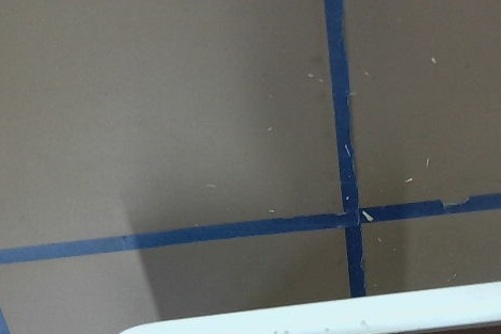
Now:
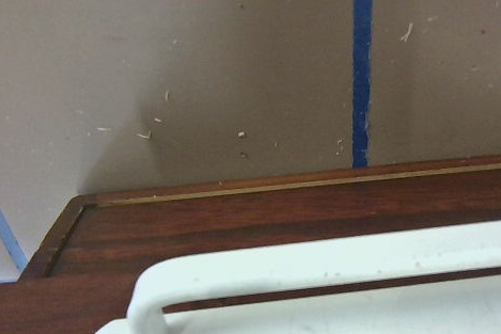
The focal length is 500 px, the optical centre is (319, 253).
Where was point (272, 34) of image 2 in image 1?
hidden
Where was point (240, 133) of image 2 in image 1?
out of view
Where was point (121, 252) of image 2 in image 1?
out of view
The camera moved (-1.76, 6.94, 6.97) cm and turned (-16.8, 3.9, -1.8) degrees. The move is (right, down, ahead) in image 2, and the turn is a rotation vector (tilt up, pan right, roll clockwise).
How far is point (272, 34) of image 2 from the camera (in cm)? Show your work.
Same point in image 1: hidden, so can't triangulate
Estimated depth ≈ 26.3 cm
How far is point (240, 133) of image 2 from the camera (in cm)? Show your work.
Same point in image 1: out of view, so can't triangulate
Estimated depth ≈ 29.8 cm
